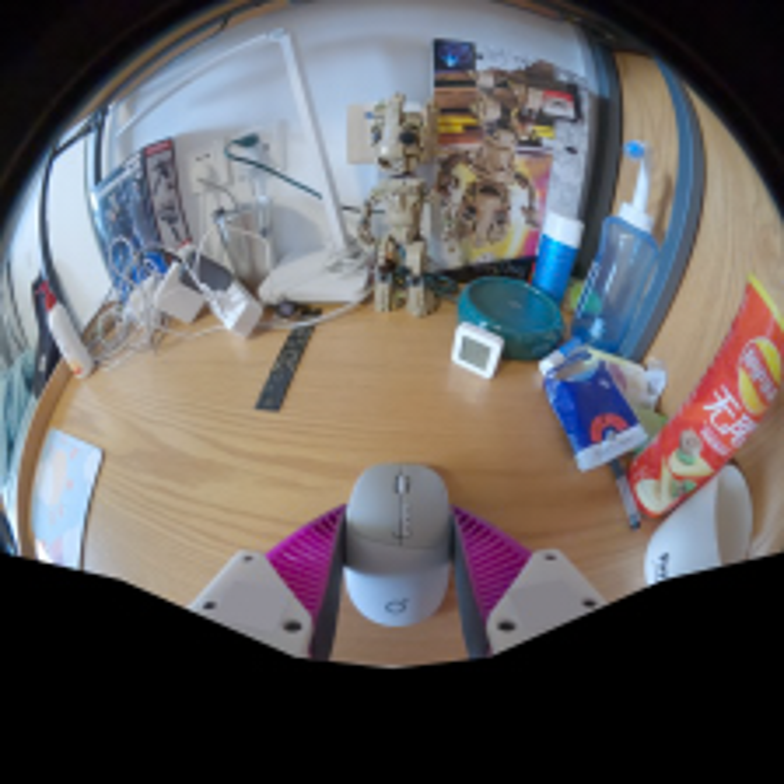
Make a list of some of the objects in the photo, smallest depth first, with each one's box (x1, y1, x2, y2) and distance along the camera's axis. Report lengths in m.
blue snack packet: [542, 350, 648, 472], 0.215 m
robot figurine: [357, 94, 438, 315], 0.220 m
clear blue bottle: [570, 144, 658, 354], 0.238 m
small white digital clock: [452, 322, 504, 378], 0.267 m
blue cylindrical bottle: [532, 210, 584, 304], 0.271 m
teal round container: [458, 276, 564, 360], 0.299 m
white power adapter: [210, 280, 262, 336], 0.307 m
black ruler: [256, 326, 315, 410], 0.317 m
white power adapter: [154, 262, 206, 322], 0.321 m
white desk lamp: [116, 28, 368, 304], 0.374 m

